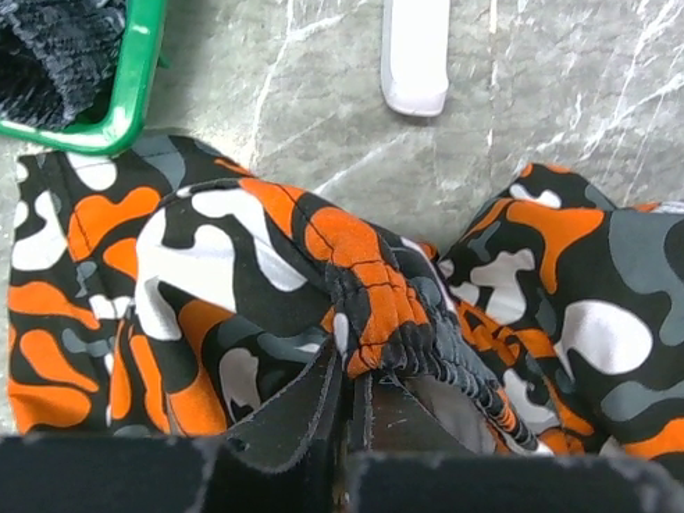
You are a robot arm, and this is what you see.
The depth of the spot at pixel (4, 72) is 21 cm.
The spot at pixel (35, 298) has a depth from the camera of 27 cm.
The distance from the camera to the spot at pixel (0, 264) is 28 cm.
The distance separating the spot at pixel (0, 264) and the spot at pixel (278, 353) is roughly 18 cm.
